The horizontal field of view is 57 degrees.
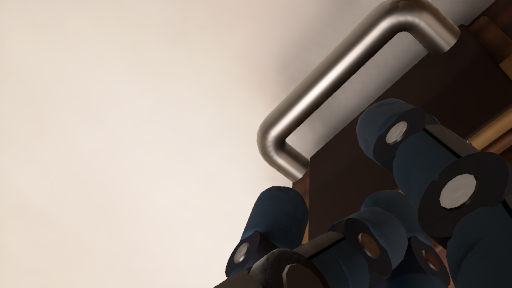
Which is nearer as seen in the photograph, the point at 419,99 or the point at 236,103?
the point at 419,99

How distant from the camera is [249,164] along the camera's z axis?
0.334 m

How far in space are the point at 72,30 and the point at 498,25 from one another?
246mm

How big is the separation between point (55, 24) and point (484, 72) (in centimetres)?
24.6

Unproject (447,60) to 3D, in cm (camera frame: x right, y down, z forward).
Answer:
(9.7, -4.2, 23.8)

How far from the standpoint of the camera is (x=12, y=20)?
296 millimetres

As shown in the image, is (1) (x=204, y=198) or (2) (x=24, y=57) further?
(1) (x=204, y=198)

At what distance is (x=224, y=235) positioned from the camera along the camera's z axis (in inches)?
14.68

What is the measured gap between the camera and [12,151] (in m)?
0.351

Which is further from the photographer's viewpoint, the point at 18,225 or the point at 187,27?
the point at 18,225

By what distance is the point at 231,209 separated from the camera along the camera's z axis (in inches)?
14.09

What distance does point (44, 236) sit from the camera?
1.297 ft

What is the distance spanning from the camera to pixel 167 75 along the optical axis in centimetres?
30.4

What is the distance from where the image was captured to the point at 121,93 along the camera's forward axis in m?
0.315

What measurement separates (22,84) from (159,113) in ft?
0.312

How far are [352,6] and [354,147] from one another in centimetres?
8.1

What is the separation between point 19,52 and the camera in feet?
1.007

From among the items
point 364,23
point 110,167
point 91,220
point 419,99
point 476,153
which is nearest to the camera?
point 476,153

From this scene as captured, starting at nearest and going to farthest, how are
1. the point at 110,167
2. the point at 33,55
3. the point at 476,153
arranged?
the point at 476,153 → the point at 33,55 → the point at 110,167

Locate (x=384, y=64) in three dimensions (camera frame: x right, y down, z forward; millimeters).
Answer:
(78, -48, 285)

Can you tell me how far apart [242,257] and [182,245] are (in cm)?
26.2

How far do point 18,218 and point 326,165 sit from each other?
0.874 ft

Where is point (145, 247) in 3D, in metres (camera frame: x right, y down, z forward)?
(-0.092, 0.086, 0.389)
